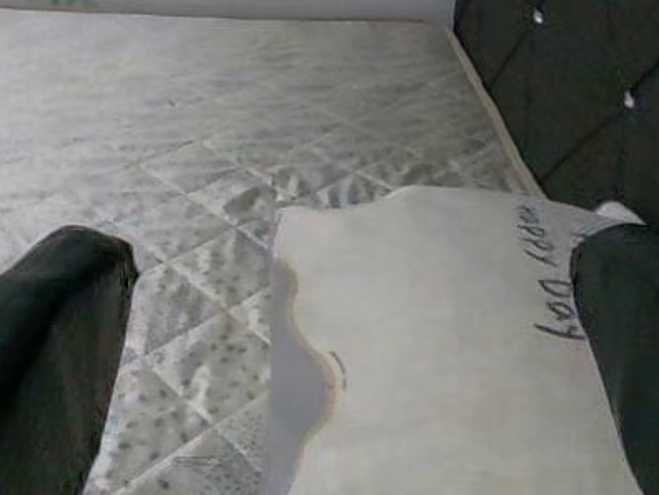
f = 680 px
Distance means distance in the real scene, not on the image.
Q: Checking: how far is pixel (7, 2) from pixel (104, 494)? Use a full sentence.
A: Measured point to point, pixel (7, 2) and pixel (104, 494) are 1101 millimeters apart.
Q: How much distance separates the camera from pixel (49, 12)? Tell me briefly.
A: Along the camera's viewing axis, pixel (49, 12) is 1241 millimeters out.
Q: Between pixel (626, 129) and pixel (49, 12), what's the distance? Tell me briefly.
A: Straight-line distance, pixel (626, 129) to pixel (49, 12): 1061 millimeters.
